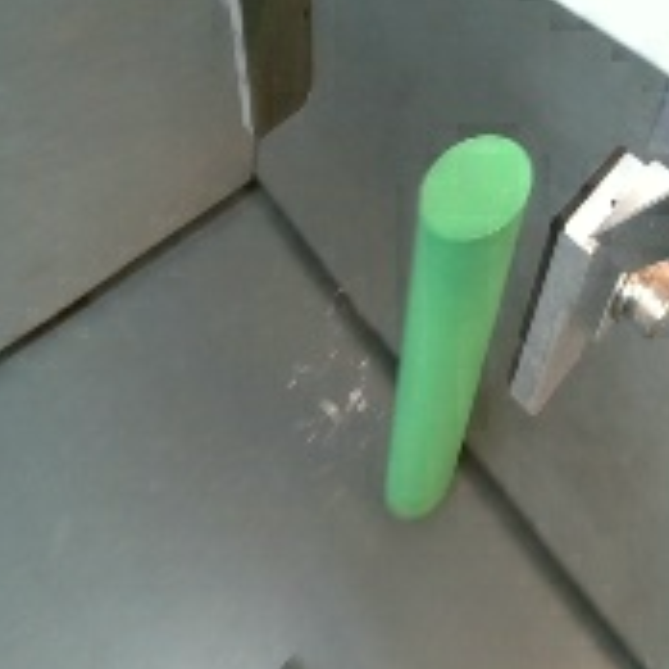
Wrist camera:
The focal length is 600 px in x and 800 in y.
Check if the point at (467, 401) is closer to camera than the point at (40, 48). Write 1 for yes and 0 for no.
1

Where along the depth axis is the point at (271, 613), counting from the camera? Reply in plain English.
27.6 cm or so.

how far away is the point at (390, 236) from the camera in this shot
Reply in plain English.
33.5 cm from the camera.

